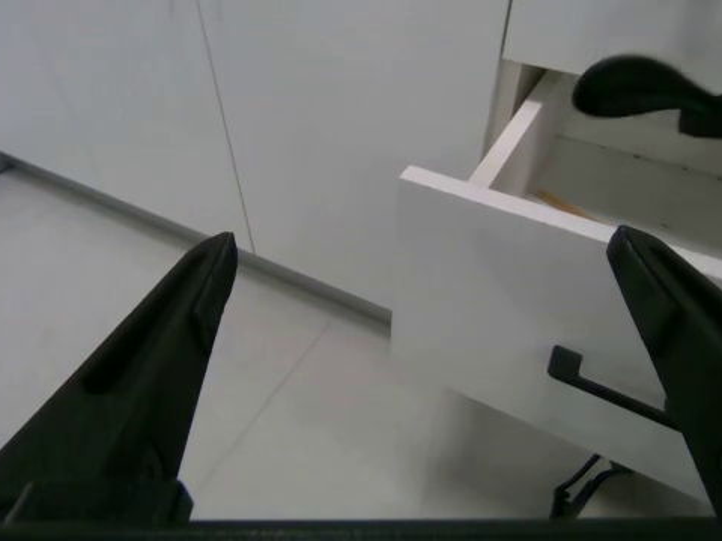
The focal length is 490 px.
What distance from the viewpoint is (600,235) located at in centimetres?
27.6

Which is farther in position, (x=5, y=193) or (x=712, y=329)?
(x=5, y=193)

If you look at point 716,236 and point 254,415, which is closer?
point 716,236

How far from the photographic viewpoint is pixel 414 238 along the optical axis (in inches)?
13.82

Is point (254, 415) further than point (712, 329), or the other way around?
point (254, 415)

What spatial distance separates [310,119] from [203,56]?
0.173 metres

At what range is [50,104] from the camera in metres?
0.914

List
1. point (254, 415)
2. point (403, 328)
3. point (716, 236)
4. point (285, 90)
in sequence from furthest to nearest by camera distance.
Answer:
point (254, 415)
point (285, 90)
point (716, 236)
point (403, 328)

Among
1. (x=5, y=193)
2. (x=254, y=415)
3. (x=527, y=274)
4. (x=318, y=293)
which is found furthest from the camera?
(x=5, y=193)

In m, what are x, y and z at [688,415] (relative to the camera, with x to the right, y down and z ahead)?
(0.067, 0.030, 0.094)

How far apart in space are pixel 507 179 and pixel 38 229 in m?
1.014

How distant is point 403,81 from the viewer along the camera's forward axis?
1.769ft

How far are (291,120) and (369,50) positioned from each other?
0.526ft

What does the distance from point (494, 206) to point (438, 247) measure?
0.193 feet

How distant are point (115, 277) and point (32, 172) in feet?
1.450

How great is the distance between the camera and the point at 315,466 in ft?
2.321

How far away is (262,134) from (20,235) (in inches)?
26.79

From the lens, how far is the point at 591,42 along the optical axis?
42.5 cm

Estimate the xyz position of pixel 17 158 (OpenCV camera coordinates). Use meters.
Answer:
(-0.805, -0.263, 1.193)

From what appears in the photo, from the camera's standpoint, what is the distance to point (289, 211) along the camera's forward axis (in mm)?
760

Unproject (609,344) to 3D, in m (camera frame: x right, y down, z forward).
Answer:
(0.170, 0.051, 0.317)

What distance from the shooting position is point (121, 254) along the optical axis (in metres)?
1.000

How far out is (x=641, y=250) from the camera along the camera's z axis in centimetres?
11.5
